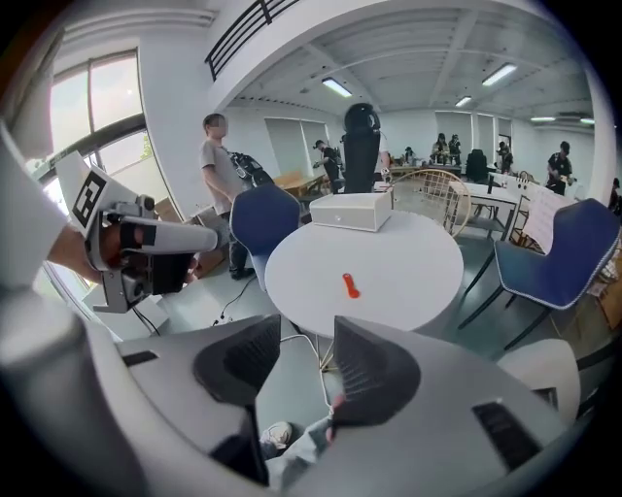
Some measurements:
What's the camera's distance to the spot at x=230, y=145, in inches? 90.9 inches
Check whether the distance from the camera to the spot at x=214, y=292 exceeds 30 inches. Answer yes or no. yes
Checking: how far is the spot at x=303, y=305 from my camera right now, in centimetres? 25.2 centimetres
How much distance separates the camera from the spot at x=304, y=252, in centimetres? 39.9 centimetres
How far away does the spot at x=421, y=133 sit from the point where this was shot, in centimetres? 346.7 centimetres
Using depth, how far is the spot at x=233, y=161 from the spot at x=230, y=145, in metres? 1.188 metres
